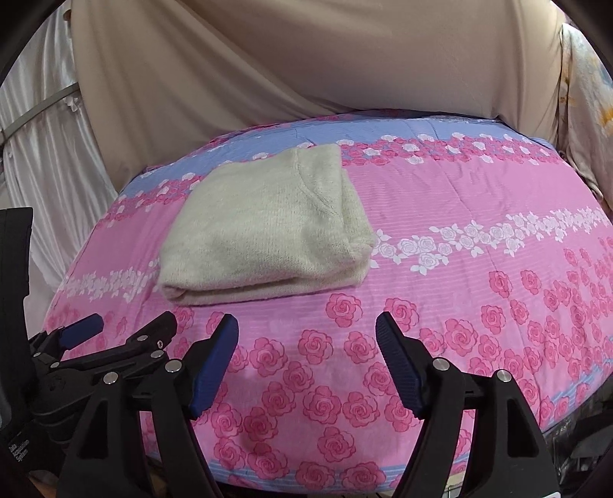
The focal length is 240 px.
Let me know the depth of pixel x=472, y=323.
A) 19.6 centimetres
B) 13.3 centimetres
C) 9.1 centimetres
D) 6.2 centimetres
A
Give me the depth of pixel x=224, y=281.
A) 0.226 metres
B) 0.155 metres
A
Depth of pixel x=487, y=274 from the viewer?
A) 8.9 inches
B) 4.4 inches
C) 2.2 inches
A
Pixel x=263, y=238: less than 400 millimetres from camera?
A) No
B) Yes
B
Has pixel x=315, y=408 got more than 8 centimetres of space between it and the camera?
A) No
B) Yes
B
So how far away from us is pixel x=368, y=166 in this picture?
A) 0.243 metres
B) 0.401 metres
B
